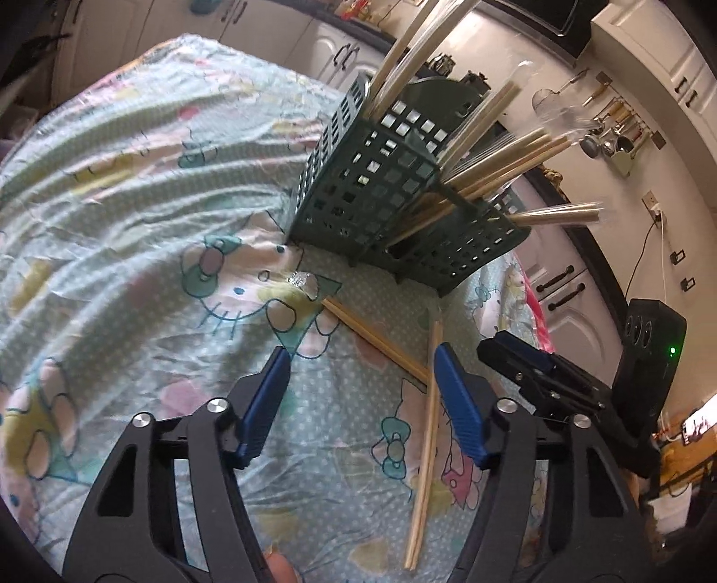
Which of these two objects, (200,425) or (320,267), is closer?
(200,425)

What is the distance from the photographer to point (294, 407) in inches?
5.31

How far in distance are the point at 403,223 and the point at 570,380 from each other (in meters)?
0.187

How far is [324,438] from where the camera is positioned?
0.134 metres

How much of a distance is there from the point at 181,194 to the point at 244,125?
0.134m

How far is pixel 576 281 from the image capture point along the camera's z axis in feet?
1.866

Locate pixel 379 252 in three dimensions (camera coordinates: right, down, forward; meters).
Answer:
(0.017, -0.027, 0.223)

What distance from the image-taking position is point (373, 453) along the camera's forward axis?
144 millimetres

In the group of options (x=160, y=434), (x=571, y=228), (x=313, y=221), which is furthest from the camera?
(x=571, y=228)

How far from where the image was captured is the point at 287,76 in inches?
15.73

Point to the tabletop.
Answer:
(112, 215)

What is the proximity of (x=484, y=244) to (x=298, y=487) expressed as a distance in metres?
0.222

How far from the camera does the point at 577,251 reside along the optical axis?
0.549m

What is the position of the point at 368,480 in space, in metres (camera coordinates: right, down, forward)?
(0.006, 0.113, 0.132)

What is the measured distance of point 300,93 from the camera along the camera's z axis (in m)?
0.372

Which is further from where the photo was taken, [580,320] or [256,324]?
[580,320]

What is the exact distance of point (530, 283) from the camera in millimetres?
663

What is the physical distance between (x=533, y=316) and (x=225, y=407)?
478 millimetres
